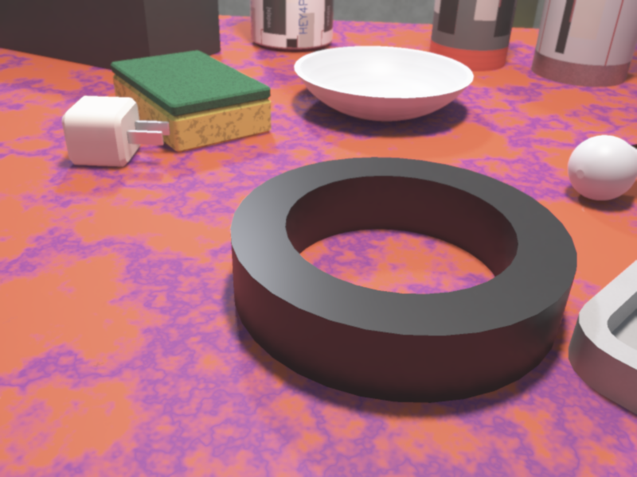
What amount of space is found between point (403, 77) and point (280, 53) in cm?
11.9

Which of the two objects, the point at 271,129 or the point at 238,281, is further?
the point at 271,129

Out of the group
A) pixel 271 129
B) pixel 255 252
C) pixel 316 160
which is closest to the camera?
pixel 255 252

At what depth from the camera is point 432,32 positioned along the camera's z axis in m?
0.46

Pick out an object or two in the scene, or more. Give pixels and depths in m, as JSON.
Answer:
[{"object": "bowl", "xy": [383, 79], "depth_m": 0.399}, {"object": "sponge", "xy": [194, 98], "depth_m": 0.301}]

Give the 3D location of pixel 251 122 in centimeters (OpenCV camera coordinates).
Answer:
(-3.5, -6.1, 32.2)

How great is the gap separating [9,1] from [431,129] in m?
0.32

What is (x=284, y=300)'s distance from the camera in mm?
166

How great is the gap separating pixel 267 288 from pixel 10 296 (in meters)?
0.09

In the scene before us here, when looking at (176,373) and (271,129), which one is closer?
(176,373)

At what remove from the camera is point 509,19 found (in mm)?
435

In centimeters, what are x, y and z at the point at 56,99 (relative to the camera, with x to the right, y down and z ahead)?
(-15.8, -8.4, 36.9)

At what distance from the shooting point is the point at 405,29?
554 mm

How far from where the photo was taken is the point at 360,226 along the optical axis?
246 mm

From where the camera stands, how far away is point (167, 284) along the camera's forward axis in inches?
8.33

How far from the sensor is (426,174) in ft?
0.78

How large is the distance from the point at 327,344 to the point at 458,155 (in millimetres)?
180

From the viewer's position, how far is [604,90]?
0.42m
